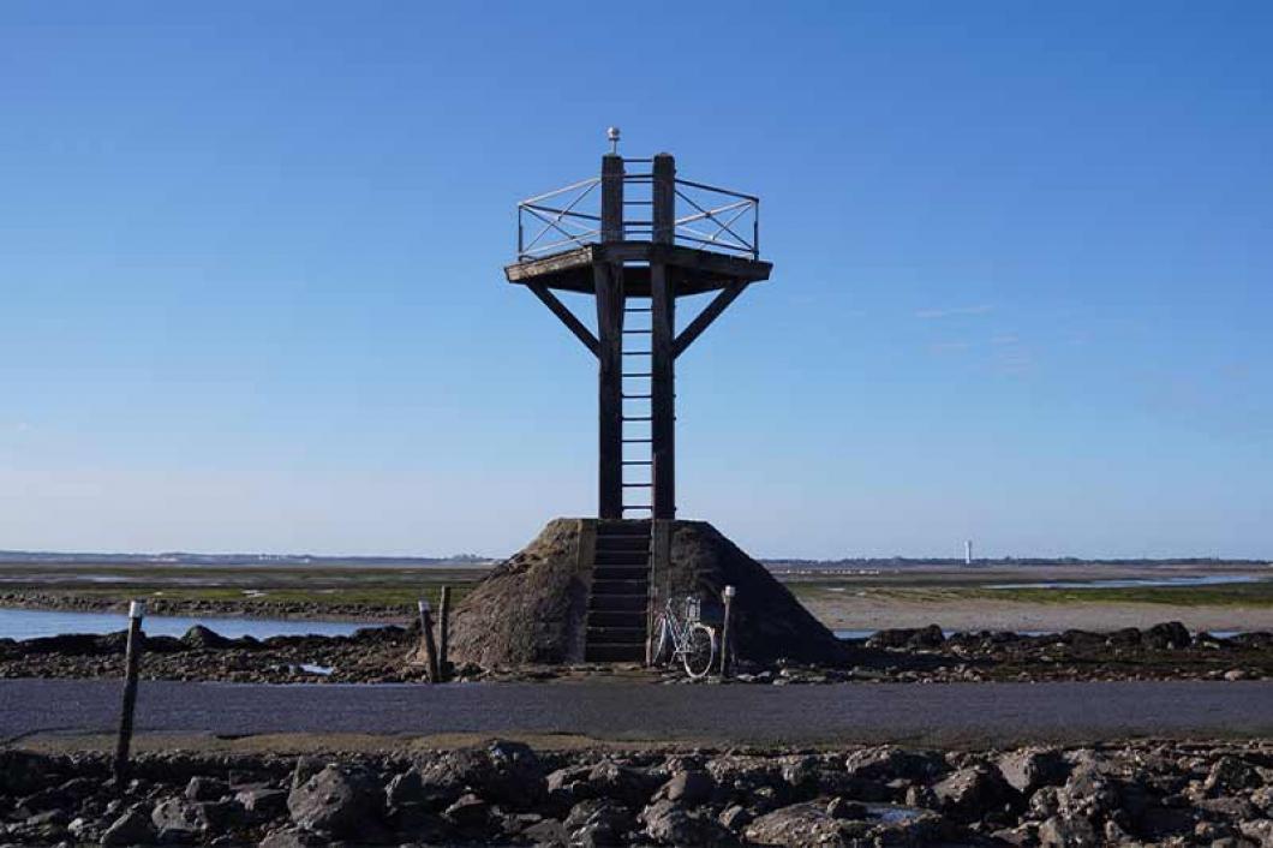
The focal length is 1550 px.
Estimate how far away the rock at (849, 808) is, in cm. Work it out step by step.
Edge pixels: (826, 808), (866, 810)
Actual size ~ 34.0 cm
Size in pixels = sqrt((866 - 826)**2 + (810 - 808)**2) = 40 px
Distance from the camera = focal length * actual size / size in pixels = 1550 * 34.0 / 40 = 1317.5 cm
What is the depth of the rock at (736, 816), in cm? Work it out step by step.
Edge pixels: (745, 806), (725, 828)
Actual size ~ 24.7 cm
Size in pixels = sqrt((745 - 725)**2 + (828 - 806)**2) = 30 px
Distance from the camera = focal length * actual size / size in pixels = 1550 * 24.7 / 30 = 1276.2 cm
